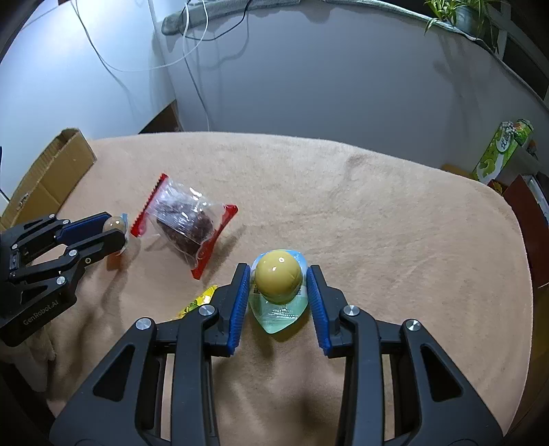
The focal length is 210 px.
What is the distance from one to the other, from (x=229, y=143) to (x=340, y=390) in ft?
0.785

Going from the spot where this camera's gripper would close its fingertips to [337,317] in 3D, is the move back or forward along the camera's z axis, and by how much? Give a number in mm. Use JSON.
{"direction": "back", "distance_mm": 56}

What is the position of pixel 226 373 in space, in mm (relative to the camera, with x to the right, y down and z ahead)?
(-31, 97, 102)

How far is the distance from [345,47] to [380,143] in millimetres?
312

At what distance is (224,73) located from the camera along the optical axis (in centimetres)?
51.8

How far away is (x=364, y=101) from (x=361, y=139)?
13.0 centimetres

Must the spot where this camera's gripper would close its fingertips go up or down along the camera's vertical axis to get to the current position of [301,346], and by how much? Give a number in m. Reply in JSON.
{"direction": "down", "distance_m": 0.042}

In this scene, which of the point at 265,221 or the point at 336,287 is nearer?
the point at 336,287

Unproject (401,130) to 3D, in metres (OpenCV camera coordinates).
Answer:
(0.369, -0.255, 0.507)

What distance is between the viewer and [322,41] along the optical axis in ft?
1.239

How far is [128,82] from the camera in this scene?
0.401m

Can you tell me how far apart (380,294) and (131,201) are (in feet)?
0.780

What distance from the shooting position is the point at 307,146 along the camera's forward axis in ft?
0.672

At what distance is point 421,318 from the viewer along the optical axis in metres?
0.108

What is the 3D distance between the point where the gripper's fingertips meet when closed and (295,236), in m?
0.034

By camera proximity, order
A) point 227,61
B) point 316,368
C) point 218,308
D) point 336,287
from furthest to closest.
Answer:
1. point 227,61
2. point 336,287
3. point 316,368
4. point 218,308

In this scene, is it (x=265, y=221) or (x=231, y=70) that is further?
(x=231, y=70)

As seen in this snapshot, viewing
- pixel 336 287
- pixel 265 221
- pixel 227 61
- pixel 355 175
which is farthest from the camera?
pixel 227 61

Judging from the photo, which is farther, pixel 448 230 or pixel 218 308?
pixel 448 230

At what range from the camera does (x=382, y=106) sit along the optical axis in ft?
1.554

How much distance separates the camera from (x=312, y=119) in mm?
580

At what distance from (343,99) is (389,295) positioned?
54.2cm

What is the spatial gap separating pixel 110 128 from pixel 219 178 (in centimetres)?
50.4

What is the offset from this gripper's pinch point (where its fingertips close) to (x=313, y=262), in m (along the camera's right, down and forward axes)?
(0.024, -0.006, 0.010)

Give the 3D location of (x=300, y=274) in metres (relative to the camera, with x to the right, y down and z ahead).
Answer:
(0.014, 0.032, 0.114)

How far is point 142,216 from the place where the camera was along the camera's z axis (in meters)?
0.141

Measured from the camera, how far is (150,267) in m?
0.143
